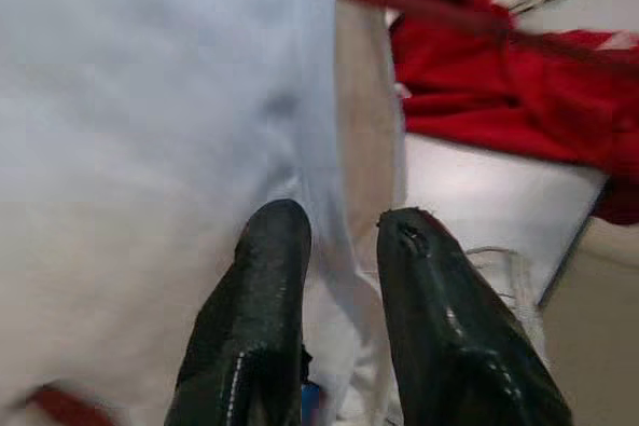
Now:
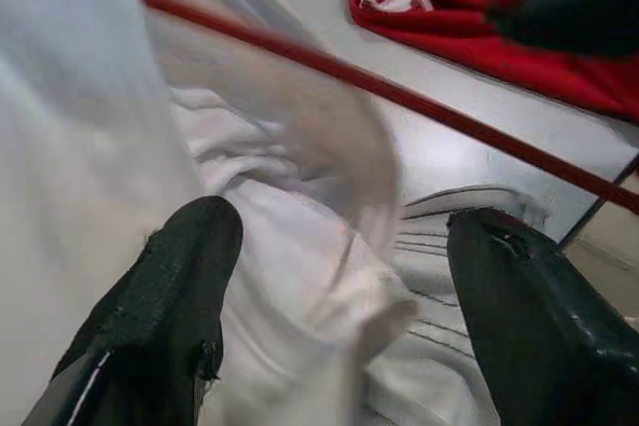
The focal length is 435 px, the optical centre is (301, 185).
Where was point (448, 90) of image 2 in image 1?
[444, 161]
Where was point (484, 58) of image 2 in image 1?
[467, 130]
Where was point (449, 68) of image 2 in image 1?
[441, 142]
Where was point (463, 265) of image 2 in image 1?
on the gripper
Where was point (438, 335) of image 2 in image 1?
hidden
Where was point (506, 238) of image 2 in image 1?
on the gripper
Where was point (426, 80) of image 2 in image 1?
[424, 156]
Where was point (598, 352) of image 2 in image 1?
on the gripper
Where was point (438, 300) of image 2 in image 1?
hidden
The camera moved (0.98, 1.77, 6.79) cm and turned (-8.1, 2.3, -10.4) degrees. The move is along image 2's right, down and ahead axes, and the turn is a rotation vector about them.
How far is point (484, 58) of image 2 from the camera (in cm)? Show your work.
Same point in image 1: (467, 130)
Lens distortion: small
Without the rotation = (467, 130) rotated by (8.1, -2.3, 10.4) degrees = (464, 98)
Parallax in y = 98 − 58 = 40 px
Pixels from centre = 98 − 185 = -87 px
Depth = (focal length × move down − pixels from centre × move ahead) / parallax = (435 × 1.77 − (-87) × 6.79) / 40 = (769.95 − (-590.73)) / 40 = 1360.68 / 40 = 34.0 cm
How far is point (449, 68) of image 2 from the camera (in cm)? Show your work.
Same point in image 1: (441, 142)
Lens distortion: small
Without the rotation = (441, 142) rotated by (8.1, -2.3, 10.4) degrees = (436, 105)
Parallax in y = 105 − 68 = 37 px
Pixels from centre = 105 − 185 = -80 px
Depth = (focal length × move down − pixels from centre × move ahead) / parallax = (435 × 1.77 − (-80) × 6.79) / 37 = (769.95 − (-543.2)) / 37 = 1313.15 / 37 = 35.5 cm
